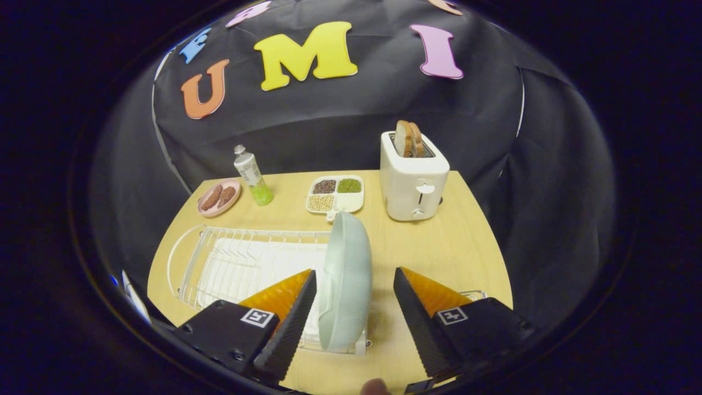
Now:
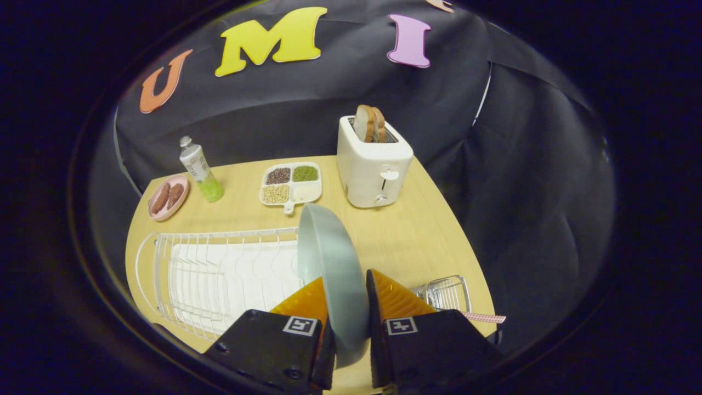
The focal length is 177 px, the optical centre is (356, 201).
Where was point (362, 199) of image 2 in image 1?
[399, 212]
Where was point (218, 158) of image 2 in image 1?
[269, 167]
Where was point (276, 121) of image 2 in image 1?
[324, 135]
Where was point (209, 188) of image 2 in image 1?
[260, 193]
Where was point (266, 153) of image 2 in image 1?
[314, 165]
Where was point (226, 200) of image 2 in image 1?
[274, 205]
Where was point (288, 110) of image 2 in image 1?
[334, 125]
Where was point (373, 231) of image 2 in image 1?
[408, 244]
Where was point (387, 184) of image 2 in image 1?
[424, 198]
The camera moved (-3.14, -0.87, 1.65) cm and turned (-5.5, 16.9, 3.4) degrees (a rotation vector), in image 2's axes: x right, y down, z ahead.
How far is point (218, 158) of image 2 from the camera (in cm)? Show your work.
In image 1: (269, 167)
Lens distortion: too large to triangulate
Depth ≈ 52.7 cm
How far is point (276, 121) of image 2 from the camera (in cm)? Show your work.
In image 1: (324, 135)
Lens distortion: too large to triangulate
Depth ≈ 50.3 cm
